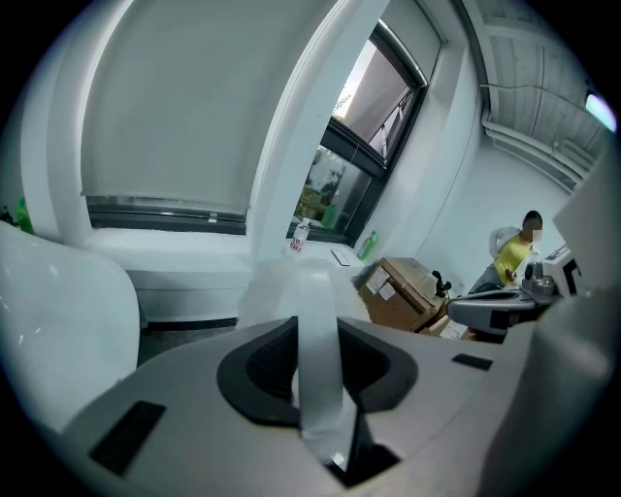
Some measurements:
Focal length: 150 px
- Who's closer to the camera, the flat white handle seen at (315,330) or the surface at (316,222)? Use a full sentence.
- Out of the flat white handle seen at (315,330) and the surface at (316,222), closest to the camera is the flat white handle seen at (315,330).
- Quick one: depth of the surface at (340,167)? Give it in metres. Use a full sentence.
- The surface at (340,167) appears at a camera distance of 0.912 metres.
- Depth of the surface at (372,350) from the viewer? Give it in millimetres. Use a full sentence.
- The surface at (372,350) appears at a camera distance of 62 millimetres.
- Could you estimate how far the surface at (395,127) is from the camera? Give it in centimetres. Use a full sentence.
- From where the picture was taken, the surface at (395,127) is about 80.5 centimetres away.
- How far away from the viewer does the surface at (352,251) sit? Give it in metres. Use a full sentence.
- The estimated depth of the surface at (352,251) from the camera is 1.121 metres.
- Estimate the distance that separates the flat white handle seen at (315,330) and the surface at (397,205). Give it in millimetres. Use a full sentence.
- A string stretched from the flat white handle seen at (315,330) to the surface at (397,205) would measure 1050 millimetres.
